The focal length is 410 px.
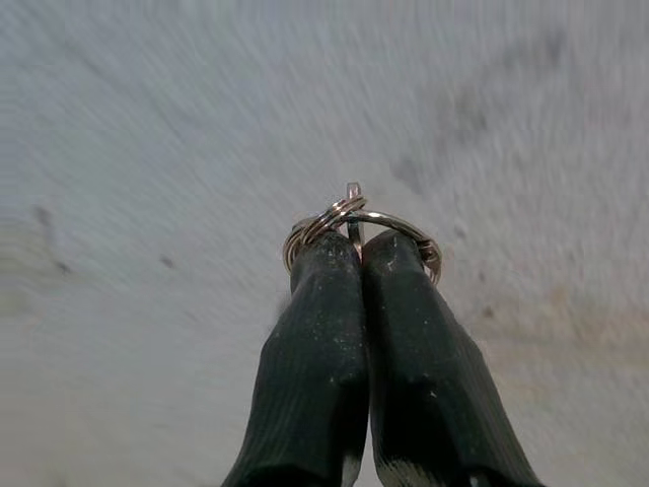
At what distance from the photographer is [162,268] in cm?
16.1

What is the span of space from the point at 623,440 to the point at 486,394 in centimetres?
12.7

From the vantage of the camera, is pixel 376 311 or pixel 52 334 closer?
pixel 376 311

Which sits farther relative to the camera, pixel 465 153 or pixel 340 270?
pixel 465 153

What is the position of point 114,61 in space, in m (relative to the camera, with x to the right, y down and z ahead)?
(-0.063, -0.053, 0.122)

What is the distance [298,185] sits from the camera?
4.85 inches

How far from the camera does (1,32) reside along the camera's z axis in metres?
0.13

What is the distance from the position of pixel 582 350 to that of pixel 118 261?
172 mm

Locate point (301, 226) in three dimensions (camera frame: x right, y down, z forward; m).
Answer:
(-0.007, -0.003, 0.121)

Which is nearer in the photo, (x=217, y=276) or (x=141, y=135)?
(x=141, y=135)

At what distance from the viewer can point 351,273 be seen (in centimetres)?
8.4

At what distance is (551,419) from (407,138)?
11.7 centimetres

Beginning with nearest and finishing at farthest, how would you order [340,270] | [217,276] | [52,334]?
1. [340,270]
2. [217,276]
3. [52,334]

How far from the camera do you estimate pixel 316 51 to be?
0.11m

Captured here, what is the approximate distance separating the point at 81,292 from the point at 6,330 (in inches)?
2.70

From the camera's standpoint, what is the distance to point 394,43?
10.1cm

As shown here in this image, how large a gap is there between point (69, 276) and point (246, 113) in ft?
0.39

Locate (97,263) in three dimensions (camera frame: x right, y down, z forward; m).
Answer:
(-0.094, 0.010, 0.169)

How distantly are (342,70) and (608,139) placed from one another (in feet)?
0.22

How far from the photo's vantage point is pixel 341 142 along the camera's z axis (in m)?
0.12

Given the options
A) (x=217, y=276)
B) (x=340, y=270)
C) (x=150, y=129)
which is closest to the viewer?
(x=340, y=270)

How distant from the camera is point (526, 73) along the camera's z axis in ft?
0.32

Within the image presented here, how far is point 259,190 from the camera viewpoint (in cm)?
12.9
